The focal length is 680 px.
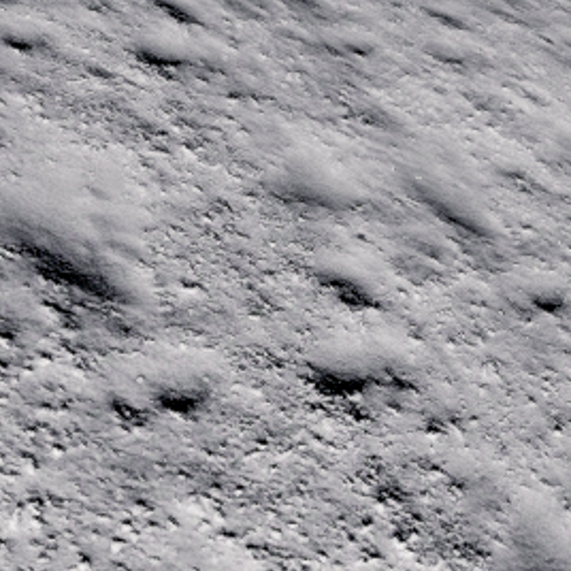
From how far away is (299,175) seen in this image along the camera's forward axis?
23.3 ft

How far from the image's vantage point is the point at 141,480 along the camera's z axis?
4512mm

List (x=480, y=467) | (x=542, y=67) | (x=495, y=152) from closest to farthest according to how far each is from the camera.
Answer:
(x=480, y=467) → (x=495, y=152) → (x=542, y=67)

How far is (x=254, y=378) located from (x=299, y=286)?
44.2 inches

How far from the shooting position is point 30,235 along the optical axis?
5.50 metres

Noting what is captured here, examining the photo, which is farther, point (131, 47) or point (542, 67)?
point (542, 67)

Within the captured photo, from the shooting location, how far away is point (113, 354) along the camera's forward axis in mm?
5061

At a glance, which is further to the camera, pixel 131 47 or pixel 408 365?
pixel 131 47

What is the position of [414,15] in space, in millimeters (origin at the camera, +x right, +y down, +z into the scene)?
(1829, -3745, 10142)

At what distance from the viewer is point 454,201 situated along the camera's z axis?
774 centimetres

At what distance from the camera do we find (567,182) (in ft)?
28.5

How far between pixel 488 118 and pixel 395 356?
4397 millimetres

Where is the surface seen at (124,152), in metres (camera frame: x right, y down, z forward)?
(-1.48, -1.18, 6.45)

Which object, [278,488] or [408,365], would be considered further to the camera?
[408,365]

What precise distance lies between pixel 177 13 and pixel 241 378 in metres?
4.87

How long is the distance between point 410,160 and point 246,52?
227 centimetres

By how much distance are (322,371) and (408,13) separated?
257 inches

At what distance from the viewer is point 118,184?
6169 millimetres

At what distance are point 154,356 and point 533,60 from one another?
7.92 meters

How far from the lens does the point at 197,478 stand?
465cm

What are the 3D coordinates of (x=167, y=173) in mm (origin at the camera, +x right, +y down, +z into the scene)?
(-1094, -995, 6463)

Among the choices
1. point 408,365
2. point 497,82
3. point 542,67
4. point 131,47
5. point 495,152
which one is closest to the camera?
point 408,365

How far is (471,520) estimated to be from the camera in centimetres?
518
